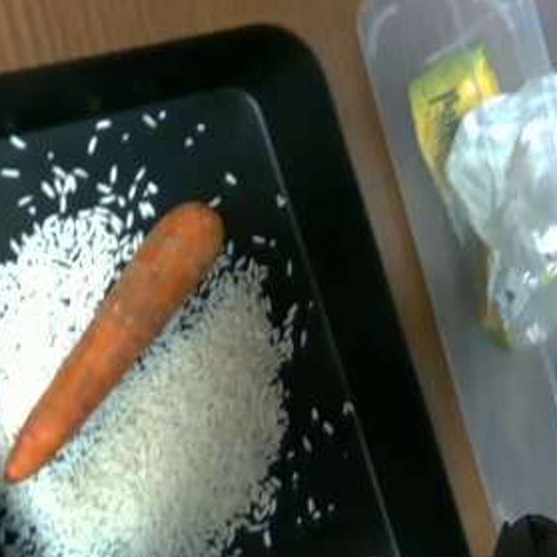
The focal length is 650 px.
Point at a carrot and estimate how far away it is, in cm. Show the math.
Position in the image: (162, 276)
Opposite edges: (28, 476), (207, 209)
Size in pixels = sqrt((207 - 28)^2 + (476 - 209)^2) = 321 px
Real size ≈ 12.3 cm
Depth = focal length * real size / size in pixels = 650 * 12.3 / 321 = 24.9 cm
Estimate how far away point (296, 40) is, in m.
0.257
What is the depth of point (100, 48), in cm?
27.3
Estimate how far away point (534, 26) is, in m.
0.229
